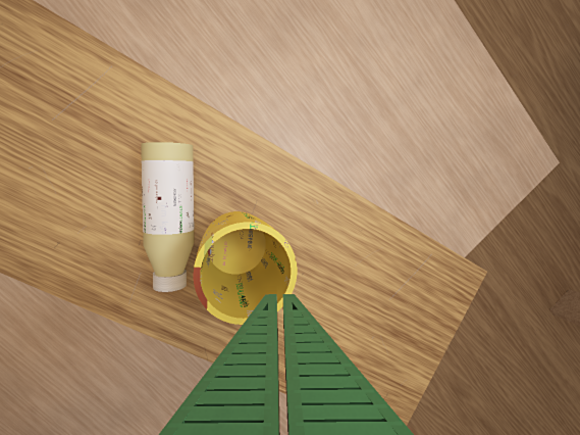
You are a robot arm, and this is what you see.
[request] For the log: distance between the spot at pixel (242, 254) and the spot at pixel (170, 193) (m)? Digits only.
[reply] 0.100
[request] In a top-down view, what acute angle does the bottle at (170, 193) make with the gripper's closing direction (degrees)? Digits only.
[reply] 88
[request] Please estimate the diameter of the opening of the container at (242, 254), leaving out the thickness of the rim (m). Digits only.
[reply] 0.066
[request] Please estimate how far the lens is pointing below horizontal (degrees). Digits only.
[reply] 74
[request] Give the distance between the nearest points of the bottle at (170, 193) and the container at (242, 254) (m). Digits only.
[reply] 0.006
